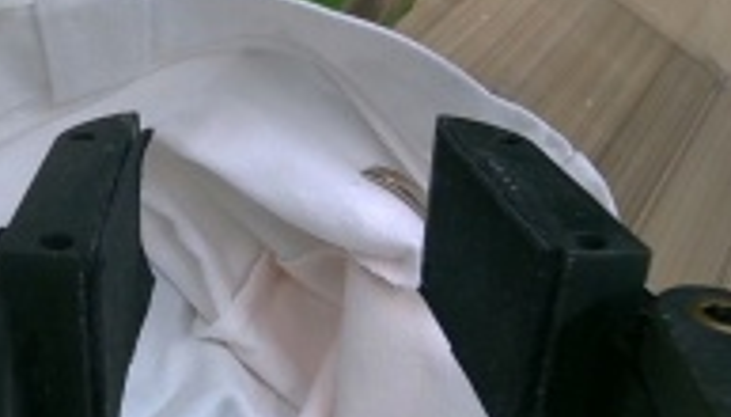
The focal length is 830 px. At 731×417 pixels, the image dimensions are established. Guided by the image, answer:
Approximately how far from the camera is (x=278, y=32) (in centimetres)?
18.9

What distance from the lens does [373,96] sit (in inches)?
7.96

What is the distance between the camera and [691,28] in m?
0.456

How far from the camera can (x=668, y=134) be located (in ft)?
1.302

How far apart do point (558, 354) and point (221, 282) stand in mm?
158

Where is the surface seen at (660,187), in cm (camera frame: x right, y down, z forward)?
(12.3, -0.9, 37.2)

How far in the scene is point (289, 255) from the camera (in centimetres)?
23.4

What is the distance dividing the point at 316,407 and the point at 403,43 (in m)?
0.097

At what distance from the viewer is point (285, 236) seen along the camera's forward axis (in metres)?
0.230

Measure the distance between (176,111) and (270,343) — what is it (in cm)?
7.4

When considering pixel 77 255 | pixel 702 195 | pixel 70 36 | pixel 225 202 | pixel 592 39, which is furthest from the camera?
pixel 592 39

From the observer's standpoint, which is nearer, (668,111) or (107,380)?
(107,380)

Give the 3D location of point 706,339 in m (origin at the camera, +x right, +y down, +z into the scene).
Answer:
(0.029, 0.011, 0.076)

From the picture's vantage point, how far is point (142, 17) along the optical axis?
0.171m

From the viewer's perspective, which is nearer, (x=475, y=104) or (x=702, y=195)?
(x=475, y=104)

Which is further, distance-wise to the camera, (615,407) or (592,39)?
(592,39)

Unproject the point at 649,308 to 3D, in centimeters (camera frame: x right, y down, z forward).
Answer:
(2.6, 0.9, 8.2)

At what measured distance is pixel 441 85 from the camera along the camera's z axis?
189 mm

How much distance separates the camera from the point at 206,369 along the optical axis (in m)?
0.223

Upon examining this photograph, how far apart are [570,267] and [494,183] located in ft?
0.053

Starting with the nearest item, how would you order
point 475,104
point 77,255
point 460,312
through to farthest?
point 77,255 < point 460,312 < point 475,104

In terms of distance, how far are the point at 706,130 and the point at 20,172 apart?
0.330 metres

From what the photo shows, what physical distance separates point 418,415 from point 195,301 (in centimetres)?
7.1
